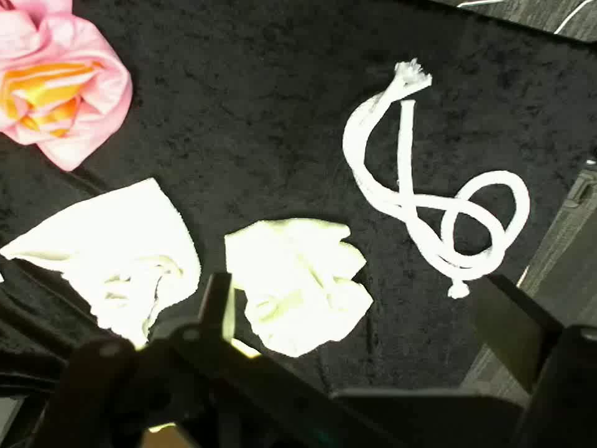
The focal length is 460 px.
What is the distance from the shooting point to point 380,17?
0.446m

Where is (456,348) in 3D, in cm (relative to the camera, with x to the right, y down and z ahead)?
(22.3, 17.5, 65.9)

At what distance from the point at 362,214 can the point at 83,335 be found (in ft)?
1.284

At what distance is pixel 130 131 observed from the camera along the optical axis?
470 mm

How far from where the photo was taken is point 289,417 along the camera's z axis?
3.17 inches

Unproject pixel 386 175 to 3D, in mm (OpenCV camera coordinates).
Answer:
(99, -55, 523)

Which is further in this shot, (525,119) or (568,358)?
(525,119)

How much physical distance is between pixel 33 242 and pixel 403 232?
43.5 centimetres

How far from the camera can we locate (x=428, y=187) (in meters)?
0.536

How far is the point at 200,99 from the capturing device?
1.521 feet

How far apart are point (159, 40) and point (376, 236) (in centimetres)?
32.5

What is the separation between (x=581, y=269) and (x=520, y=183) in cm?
156.7

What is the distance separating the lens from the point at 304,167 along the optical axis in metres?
0.509

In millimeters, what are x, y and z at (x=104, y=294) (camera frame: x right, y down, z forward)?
(-218, 79, 499)

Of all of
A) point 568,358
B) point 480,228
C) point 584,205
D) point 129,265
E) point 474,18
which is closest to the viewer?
point 568,358

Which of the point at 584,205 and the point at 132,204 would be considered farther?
the point at 584,205

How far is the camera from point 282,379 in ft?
0.297

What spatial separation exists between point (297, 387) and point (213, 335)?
0.035m

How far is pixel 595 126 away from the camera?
1.705 feet

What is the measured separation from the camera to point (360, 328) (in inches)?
24.57

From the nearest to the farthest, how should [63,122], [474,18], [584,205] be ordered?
[63,122] → [474,18] → [584,205]

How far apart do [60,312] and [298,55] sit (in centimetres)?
42.5

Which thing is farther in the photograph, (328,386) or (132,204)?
(328,386)
